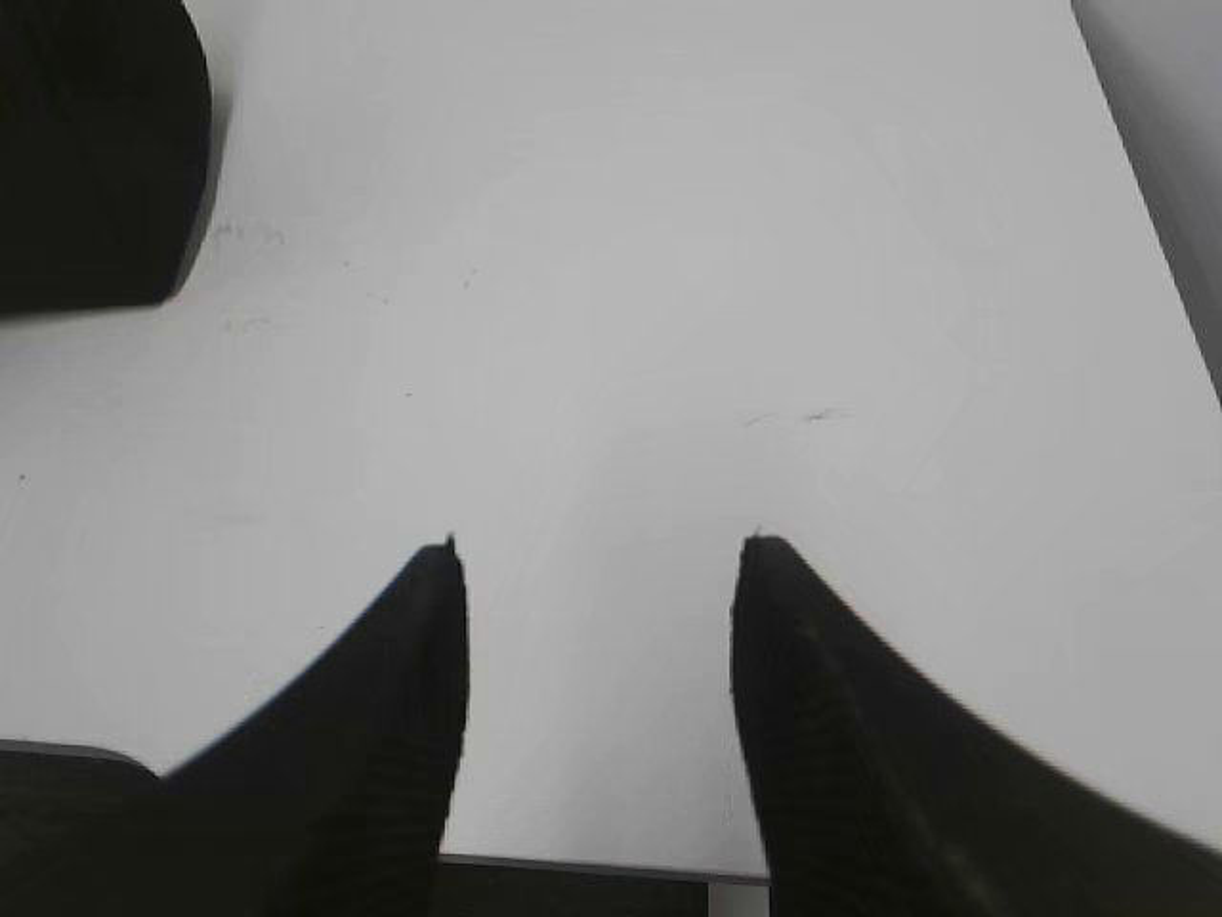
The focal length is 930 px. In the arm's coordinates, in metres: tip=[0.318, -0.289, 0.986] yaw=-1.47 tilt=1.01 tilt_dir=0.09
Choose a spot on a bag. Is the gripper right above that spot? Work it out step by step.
Bag: pixel (96, 155)
Where the gripper would land: (585, 878)
Error right in the picture ≈ -0.188 m
Error up in the picture ≈ 0.245 m
Picture right, in the arm's axes = (cos(yaw), sin(yaw)) = (cos(-1.47), sin(-1.47)) = (0.101, -0.995)
Picture up, in the arm's axes = (-sin(yaw), cos(yaw)) = (0.995, 0.101)
Move = error right × picture right + error up × picture up = -0.188 × (0.101, -0.995) + 0.245 × (0.995, 0.101) = (0.225, 0.212) m
New position = tip + move = (0.318, -0.289) + (0.225, 0.212) = (0.543, -0.077) m
Length of the move = √(0.225² + 0.212²) = 0.309 m
Lined up (within 0.02 m)? 0.309 ≥ 0.02, so no
